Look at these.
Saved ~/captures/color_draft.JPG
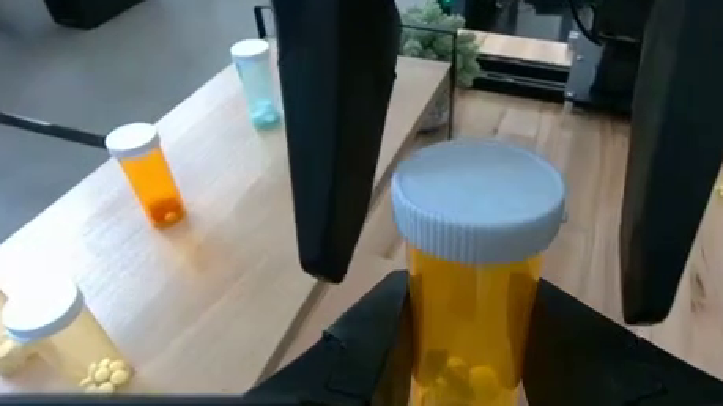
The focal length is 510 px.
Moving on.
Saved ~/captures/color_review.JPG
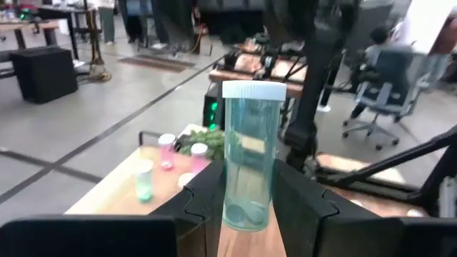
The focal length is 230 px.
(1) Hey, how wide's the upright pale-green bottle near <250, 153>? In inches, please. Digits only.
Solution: 0.9
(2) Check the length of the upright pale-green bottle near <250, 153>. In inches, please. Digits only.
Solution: 2.6
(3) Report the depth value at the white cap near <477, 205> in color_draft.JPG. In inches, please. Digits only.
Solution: 3.2
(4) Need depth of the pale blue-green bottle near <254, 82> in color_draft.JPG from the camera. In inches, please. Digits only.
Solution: 14.5
